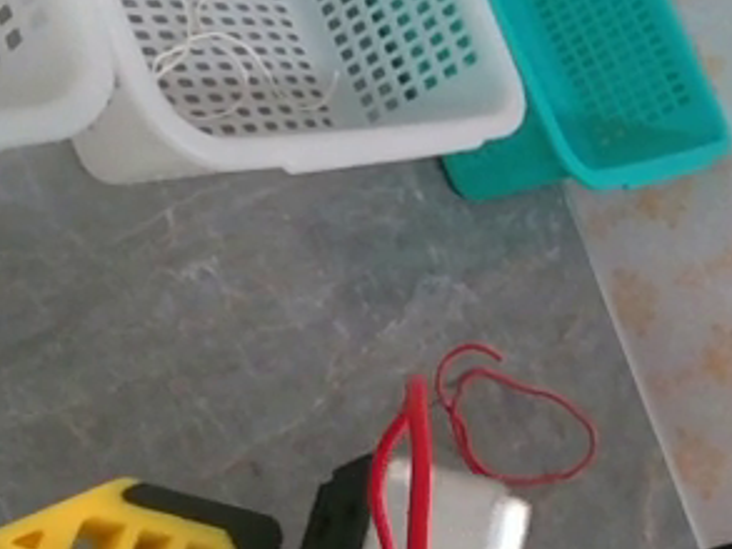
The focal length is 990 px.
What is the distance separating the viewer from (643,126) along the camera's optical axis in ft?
2.520

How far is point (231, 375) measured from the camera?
477 mm

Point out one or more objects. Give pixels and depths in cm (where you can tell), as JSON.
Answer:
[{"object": "table", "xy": [518, 415], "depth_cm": 61.3}, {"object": "red cable", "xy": [415, 475]}]

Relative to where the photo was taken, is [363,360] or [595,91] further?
[595,91]

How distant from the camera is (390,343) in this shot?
0.560 metres

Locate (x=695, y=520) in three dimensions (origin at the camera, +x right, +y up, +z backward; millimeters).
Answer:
(268, -200, -786)

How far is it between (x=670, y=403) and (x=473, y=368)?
27.1cm

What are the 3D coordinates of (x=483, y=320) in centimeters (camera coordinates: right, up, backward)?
(7.5, -3.0, -62.6)

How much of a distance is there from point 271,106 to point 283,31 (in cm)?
6.1

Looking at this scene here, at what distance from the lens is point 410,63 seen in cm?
57.8

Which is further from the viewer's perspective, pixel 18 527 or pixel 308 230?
pixel 308 230

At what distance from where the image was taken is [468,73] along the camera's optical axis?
1.830 ft

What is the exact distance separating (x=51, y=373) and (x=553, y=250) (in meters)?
0.404

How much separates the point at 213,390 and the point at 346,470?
225 mm

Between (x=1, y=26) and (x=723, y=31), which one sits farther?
(x=723, y=31)

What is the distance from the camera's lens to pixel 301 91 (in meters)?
0.580

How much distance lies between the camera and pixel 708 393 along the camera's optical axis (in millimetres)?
773

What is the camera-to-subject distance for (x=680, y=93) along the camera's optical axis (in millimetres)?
752
